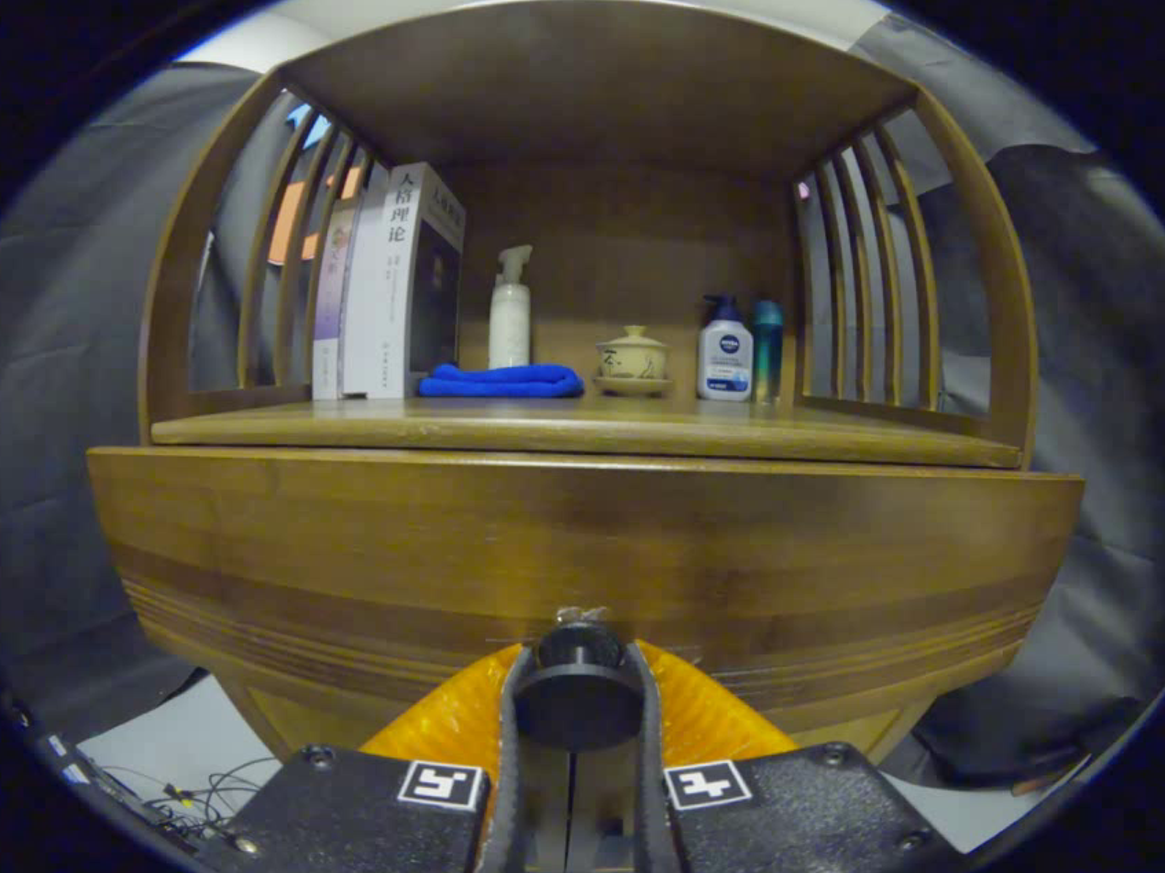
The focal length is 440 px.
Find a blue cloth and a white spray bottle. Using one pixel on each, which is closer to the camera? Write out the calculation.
Blue cloth: pixel (534, 380), depth ≈ 37.5 cm
White spray bottle: pixel (509, 307), depth ≈ 45.6 cm
Comparison: 37.5 < 45.6
Closer: blue cloth
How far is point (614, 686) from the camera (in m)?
0.107
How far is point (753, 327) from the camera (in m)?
0.479
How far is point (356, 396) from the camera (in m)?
0.361
